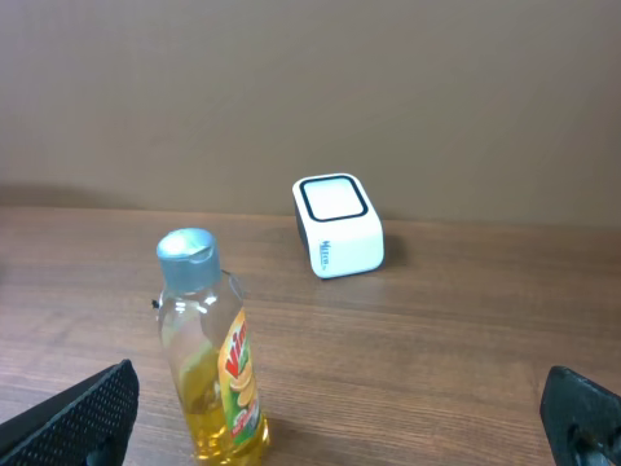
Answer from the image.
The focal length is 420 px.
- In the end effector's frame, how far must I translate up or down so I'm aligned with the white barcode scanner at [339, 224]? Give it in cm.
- 12.2 cm down.
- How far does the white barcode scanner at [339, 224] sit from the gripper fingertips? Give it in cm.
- About 39.0 cm.
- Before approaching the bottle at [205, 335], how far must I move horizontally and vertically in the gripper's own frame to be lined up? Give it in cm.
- 7.4 cm left, then 7.5 cm down.
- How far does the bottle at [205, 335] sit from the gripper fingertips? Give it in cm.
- About 15.4 cm.
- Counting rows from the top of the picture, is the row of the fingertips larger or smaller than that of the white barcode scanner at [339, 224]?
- Larger.
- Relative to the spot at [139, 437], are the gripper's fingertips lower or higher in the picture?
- Higher.
